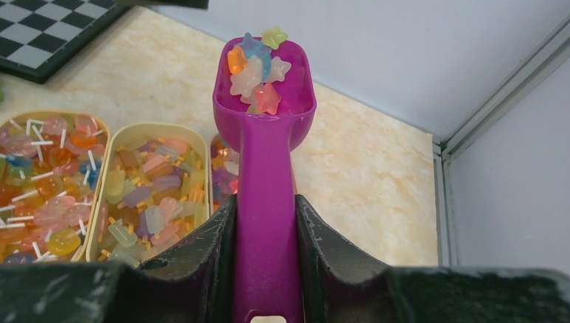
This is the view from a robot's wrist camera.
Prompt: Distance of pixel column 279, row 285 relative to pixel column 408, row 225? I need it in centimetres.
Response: Around 38.2 cm

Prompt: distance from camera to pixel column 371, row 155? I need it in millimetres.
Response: Around 509 mm

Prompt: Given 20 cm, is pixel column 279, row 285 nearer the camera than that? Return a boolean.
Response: True

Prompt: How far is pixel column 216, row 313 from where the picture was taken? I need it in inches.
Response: Around 2.8 in

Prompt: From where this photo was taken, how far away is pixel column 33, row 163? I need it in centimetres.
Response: Around 29.9 cm

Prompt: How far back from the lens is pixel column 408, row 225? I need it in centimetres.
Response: Around 44.0 cm

